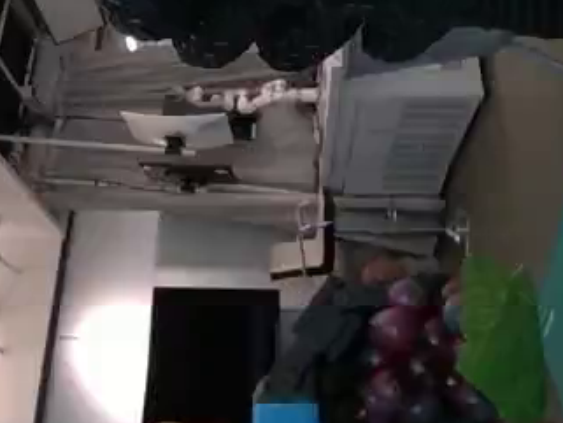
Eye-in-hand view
I want to know how far the grapes seen at [425, 381] is from the camera. Measure in mm. -> about 316 mm
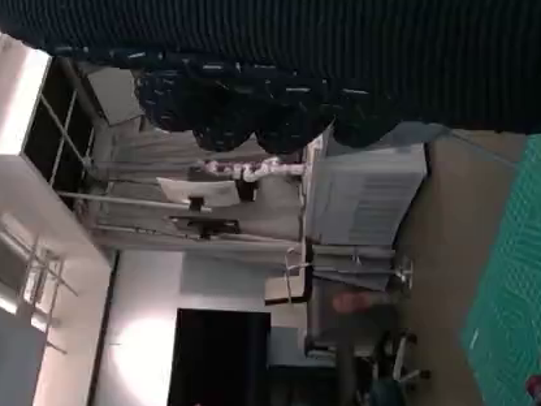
I want to know how far the glove seen at [328, 9] is from the camera. Measure in mm. -> about 63 mm
